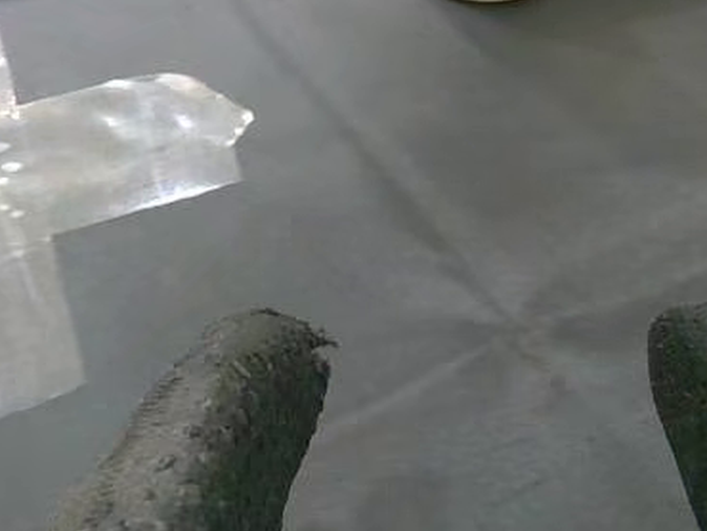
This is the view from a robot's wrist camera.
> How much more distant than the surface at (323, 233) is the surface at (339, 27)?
Around 2.4 inches
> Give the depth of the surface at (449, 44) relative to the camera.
Around 9.5 inches
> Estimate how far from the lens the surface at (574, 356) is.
Around 6.4 inches
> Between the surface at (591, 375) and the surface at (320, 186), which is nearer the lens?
The surface at (591, 375)
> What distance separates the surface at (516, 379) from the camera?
Around 6.3 inches
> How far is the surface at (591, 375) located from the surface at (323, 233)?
Around 2.8 inches
